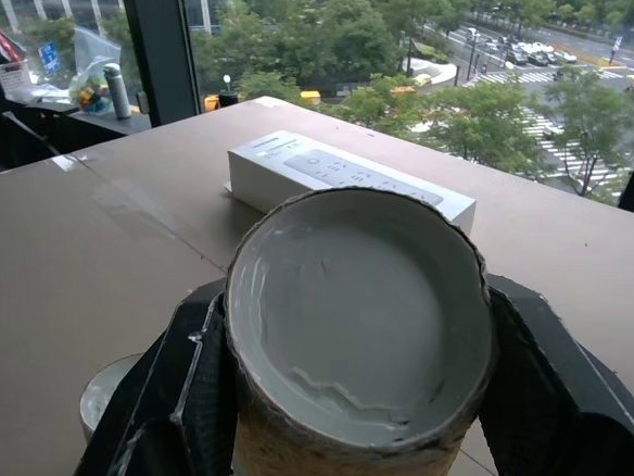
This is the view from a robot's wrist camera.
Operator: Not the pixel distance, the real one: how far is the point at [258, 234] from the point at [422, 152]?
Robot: 23 inches
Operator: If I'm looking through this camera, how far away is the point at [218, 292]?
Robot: 3 inches
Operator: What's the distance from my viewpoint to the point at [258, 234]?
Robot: 3 inches
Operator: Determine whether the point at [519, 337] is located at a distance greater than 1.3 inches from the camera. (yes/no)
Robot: Yes
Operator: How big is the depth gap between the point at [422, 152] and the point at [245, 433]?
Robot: 21 inches
